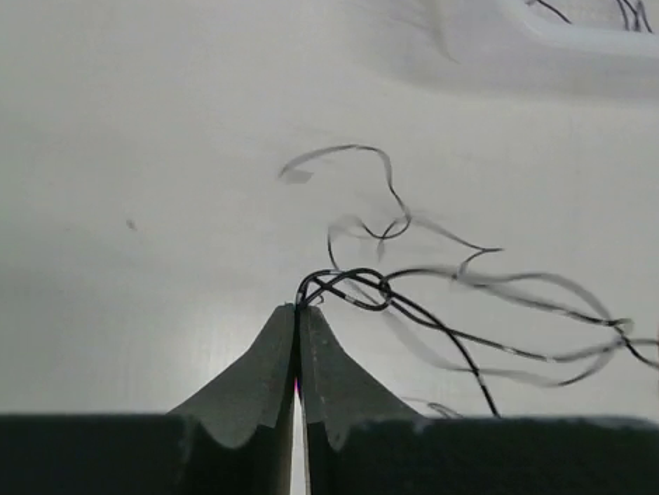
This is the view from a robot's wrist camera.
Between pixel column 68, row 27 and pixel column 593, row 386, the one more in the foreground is pixel column 68, row 27.
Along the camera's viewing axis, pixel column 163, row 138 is 0.31 m out.
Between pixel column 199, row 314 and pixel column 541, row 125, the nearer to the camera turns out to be pixel column 199, row 314.
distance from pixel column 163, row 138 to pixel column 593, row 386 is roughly 0.33 m
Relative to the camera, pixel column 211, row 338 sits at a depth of 0.31 m.
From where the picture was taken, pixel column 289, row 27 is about 0.35 m away.
